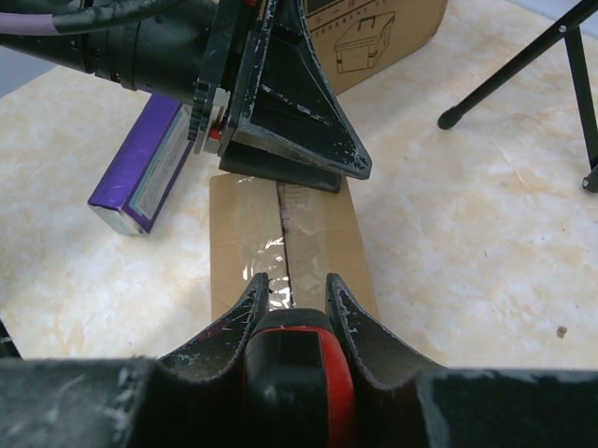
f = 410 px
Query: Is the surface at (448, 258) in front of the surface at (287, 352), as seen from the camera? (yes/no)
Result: no
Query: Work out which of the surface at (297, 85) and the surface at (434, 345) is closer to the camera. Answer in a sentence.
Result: Between the surface at (297, 85) and the surface at (434, 345), the one that comes first in depth is the surface at (297, 85).
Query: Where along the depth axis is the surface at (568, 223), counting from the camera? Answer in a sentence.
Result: The surface at (568, 223) sits 369 millimetres from the camera.
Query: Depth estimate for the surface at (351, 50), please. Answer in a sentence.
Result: The range from the camera to the surface at (351, 50) is 438 millimetres.
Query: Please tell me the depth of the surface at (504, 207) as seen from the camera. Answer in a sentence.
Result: In camera coordinates, the surface at (504, 207) has a depth of 384 millimetres.
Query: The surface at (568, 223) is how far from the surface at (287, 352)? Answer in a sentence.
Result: A straight line from the surface at (287, 352) to the surface at (568, 223) would be 391 millimetres long.
